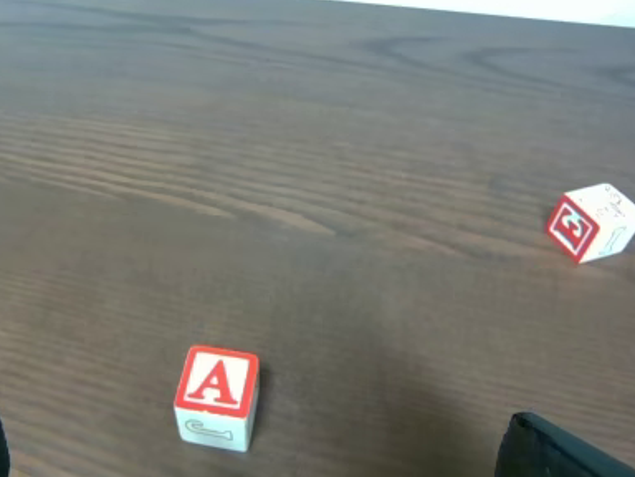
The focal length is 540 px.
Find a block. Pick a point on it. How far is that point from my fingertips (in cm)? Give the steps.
Where the fingertips would meet: pixel (241, 440), depth ≈ 9.5 cm
Block: pixel (215, 404), depth ≈ 21.2 cm
Forward = object depth − fingertip depth = 21.2 − 9.5 = 11.7 cm
Right of the fingertips ≈ -1.1 cm
Down from the fingertips ≈ 2.8 cm
Total distance = √(forward² + right² + down²) = √(11.7² + (-1.1)² + 2.8²) = 12.1 cm
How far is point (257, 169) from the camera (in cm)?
36.3
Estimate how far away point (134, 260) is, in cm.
30.7
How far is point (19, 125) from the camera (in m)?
0.404
